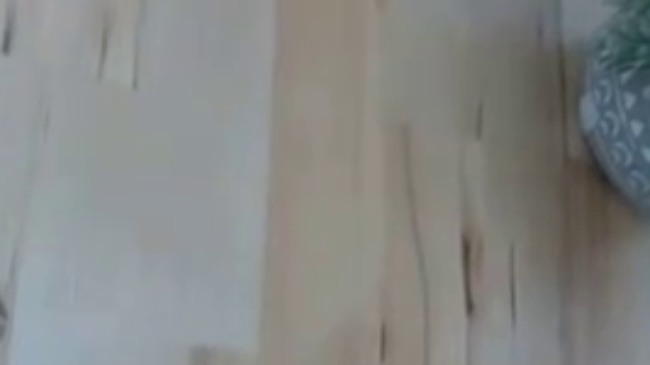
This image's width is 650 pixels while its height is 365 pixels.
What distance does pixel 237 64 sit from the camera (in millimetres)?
246

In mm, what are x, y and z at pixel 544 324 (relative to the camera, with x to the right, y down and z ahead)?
(77, 51, 291)

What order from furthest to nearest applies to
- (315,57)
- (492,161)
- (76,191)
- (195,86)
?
1. (492,161)
2. (315,57)
3. (195,86)
4. (76,191)

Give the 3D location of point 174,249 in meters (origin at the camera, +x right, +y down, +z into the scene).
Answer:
(-0.042, 0.019, 0.217)

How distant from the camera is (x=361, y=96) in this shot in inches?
10.67

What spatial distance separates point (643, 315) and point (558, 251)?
0.162 feet

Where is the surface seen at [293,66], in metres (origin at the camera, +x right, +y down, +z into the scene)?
(-0.011, -0.036, 0.258)

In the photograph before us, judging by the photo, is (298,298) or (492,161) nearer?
(298,298)

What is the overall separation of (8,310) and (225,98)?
92mm

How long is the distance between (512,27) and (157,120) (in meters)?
0.16

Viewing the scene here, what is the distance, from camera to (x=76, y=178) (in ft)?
0.68

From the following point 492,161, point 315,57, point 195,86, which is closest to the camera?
point 195,86

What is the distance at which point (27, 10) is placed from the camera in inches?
8.35

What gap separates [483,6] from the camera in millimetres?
317

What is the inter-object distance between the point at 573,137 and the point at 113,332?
0.20m

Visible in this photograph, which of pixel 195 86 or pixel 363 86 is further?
pixel 363 86

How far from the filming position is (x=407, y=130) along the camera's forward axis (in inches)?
10.97

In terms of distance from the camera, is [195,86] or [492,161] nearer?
[195,86]

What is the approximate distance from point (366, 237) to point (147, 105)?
0.08 m

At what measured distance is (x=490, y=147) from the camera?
0.30 m

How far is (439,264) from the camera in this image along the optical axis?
0.27m

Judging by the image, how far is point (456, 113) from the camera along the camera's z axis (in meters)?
0.29
